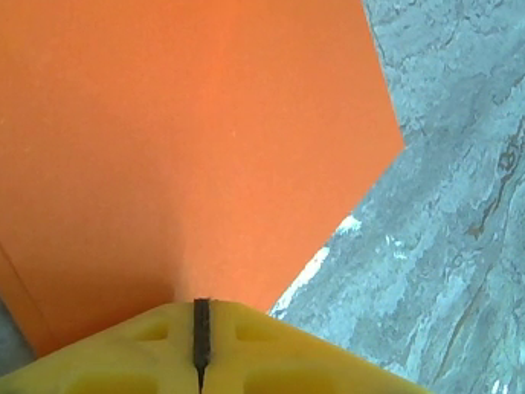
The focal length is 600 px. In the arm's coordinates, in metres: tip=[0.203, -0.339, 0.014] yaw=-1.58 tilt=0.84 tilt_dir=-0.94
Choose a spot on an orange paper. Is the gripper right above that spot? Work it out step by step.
Orange paper: pixel (103, 20)
Where the gripper would land: (179, 331)
Offset right in the image ≈ -0.016 m
Offset up in the image ≈ 0.048 m
Image right, in the arm's axes = (cos(yaw), sin(yaw)) = (cos(-1.58), sin(-1.58)) = (-0.009, -1.000)
Image up, in the arm's axes = (-sin(yaw), cos(yaw)) = (1.000, -0.009)
Move = offset right × image right + offset up × image up = -0.016 × (-0.009, -1.000) + 0.048 × (1.000, -0.009) = (0.048, 0.016) m
Goal = tip + move = (0.203, -0.339) + (0.048, 0.016) = (0.251, -0.323) m
Length of the move = √(0.048² + 0.016²) = 0.051 m
Lined up (within 0.02 m)? 0.051 ≥ 0.02, so no
